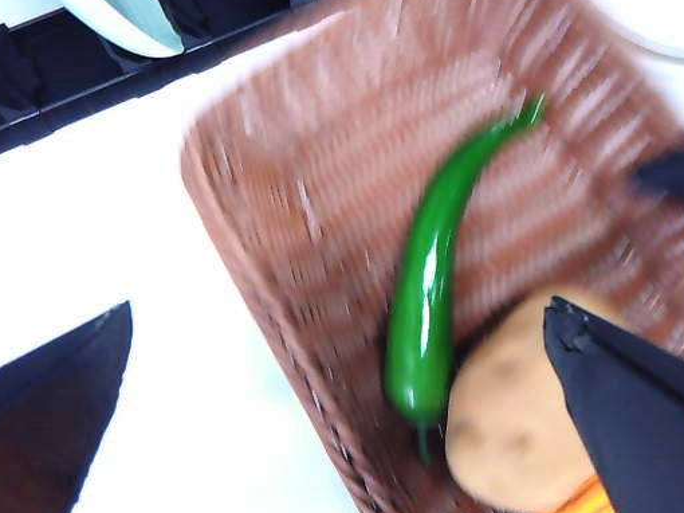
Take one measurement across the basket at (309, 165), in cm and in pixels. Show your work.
True size ≈ 24.2 cm
Edges: (268, 339), (673, 119)
Size in pixels = √((673 − 268)² + (339 − 119)²) = 461 px
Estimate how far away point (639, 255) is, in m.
0.349
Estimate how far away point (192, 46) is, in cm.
48.6
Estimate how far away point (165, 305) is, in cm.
40.1
